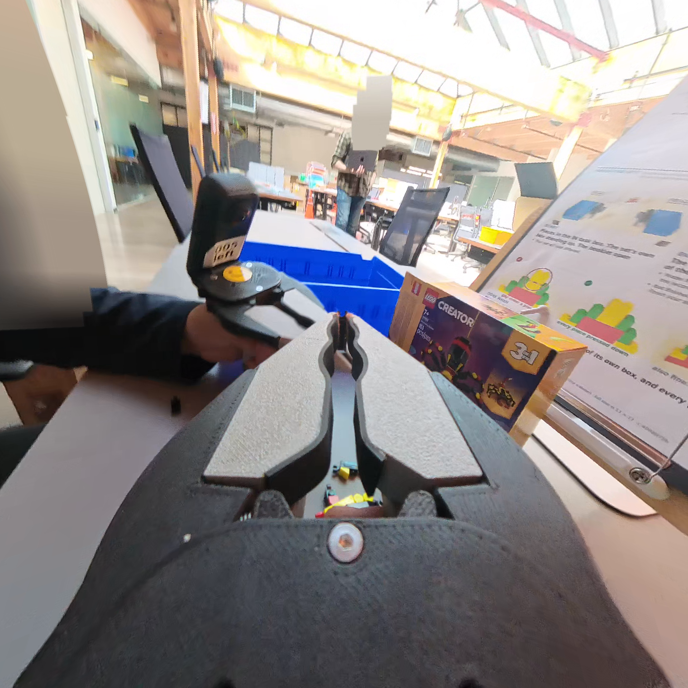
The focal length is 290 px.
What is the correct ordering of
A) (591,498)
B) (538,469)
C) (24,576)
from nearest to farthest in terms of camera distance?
(538,469)
(24,576)
(591,498)

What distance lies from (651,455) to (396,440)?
0.914ft

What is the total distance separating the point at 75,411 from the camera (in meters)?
0.265

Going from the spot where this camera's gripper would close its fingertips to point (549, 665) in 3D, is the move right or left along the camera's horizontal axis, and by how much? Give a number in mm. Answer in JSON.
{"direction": "right", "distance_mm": 27}

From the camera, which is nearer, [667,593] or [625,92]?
[667,593]

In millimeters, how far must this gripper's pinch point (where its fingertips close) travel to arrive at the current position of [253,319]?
114

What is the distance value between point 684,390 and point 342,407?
29.2 cm

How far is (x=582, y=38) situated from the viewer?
4630mm

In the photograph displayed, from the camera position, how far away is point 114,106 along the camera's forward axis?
4.557 metres

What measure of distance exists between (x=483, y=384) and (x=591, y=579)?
9.64 inches

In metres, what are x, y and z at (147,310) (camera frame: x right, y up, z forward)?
(-0.207, 0.035, 0.304)

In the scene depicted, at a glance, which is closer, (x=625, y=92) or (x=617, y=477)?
(x=617, y=477)

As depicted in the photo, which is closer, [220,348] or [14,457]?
[220,348]

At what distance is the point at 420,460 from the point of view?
6.8cm

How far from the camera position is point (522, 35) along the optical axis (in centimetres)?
482.0

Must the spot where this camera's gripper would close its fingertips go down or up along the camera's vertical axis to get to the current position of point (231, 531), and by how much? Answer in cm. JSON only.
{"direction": "down", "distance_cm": 4.7}

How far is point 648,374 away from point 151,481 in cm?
35.0

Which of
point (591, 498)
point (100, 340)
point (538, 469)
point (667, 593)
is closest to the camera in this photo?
point (538, 469)

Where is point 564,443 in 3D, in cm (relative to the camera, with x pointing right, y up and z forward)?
(25.9, -11.7, 33.9)

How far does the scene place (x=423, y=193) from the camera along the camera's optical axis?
1589mm

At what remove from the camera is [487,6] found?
457.2 cm

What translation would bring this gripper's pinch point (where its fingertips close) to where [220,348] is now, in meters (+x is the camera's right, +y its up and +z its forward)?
(-0.127, -0.019, 0.146)

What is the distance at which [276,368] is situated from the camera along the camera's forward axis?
0.097m

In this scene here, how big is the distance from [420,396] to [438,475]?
0.025 meters

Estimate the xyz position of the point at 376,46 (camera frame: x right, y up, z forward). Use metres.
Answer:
(0.463, 4.193, 4.072)

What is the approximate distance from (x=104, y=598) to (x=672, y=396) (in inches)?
13.83

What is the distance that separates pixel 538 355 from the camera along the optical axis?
9.04 inches
